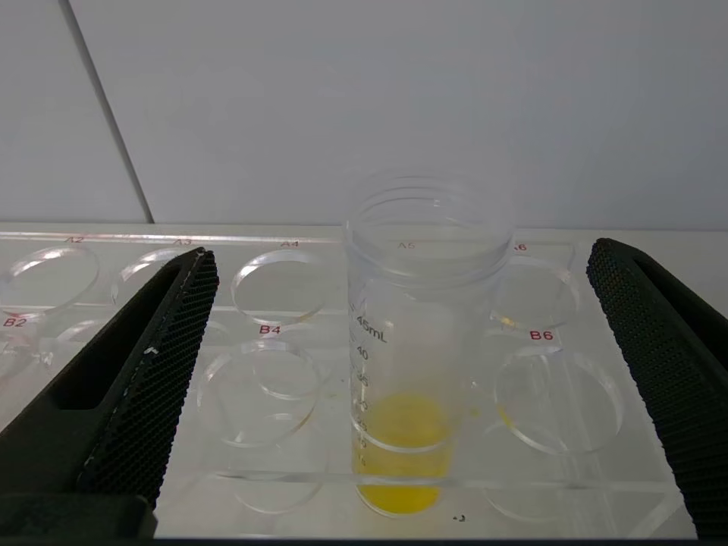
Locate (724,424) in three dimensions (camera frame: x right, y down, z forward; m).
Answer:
(0.056, 0.024, 0.076)

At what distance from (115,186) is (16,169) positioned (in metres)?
0.052

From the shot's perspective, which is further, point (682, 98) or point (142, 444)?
point (682, 98)

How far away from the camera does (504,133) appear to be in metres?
0.241

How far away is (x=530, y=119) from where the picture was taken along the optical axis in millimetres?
235

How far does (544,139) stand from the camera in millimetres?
242

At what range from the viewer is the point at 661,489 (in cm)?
17.0

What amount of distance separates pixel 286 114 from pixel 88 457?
197 millimetres

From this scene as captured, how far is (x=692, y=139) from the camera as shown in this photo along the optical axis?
24.0cm

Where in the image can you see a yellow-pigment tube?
(406, 364)

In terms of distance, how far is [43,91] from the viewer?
233 millimetres

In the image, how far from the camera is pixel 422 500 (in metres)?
0.136

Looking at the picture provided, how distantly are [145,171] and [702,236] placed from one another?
308mm

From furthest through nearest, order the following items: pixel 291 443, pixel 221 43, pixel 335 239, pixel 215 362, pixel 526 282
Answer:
pixel 335 239, pixel 526 282, pixel 221 43, pixel 215 362, pixel 291 443

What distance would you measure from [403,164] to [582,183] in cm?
9.5

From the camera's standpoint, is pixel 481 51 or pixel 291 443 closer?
pixel 291 443

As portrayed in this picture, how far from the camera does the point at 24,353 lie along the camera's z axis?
189mm

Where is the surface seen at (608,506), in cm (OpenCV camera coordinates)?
(8.4, 8.0, 16.7)
